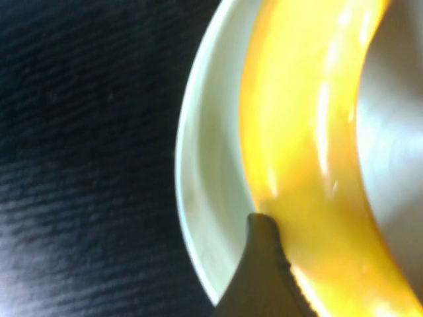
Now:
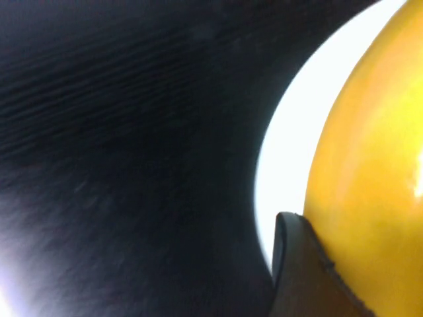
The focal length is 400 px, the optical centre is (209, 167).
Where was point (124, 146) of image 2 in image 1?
[16, 159]
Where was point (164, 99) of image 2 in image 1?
[67, 92]
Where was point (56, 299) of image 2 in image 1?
out of view
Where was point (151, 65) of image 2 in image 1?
[43, 44]
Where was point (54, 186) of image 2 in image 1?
out of view
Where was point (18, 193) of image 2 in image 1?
out of view
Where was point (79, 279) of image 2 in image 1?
out of view
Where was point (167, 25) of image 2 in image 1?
out of view
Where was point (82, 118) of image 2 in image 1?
out of view
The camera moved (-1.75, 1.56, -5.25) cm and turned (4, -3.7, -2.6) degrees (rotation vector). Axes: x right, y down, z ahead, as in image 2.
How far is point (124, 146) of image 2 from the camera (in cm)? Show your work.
In image 1: (16, 159)
Lens distortion: small
With the camera's turn undone = (16, 159) rotated by (-4, 3.7, 2.6) degrees = (47, 179)
Parallax in x = 47 − 124 = -77 px
Pixels from centre = 47 − 209 = -162 px
Depth = (focal length × move right − pixels from centre × move ahead) / parallax = (400 × (-1.75) − (-162) × (-5.25)) / (-77) = (-700 − 850.5) / (-77) = -1550.5 / (-77) = 20.1 cm
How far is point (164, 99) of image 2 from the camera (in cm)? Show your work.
In image 1: (67, 92)
Lens distortion: small
With the camera's turn undone = (67, 92) rotated by (-4, 3.7, 2.6) degrees = (100, 116)
Parallax in x = 100 − 164 = -64 px
Pixels from centre = 100 − 209 = -109 px
Depth = (focal length × move right − pixels from centre × move ahead) / parallax = (400 × (-1.75) − (-109) × (-5.25)) / (-64) = (-700 − 572.25) / (-64) = -1272.25 / (-64) = 19.9 cm
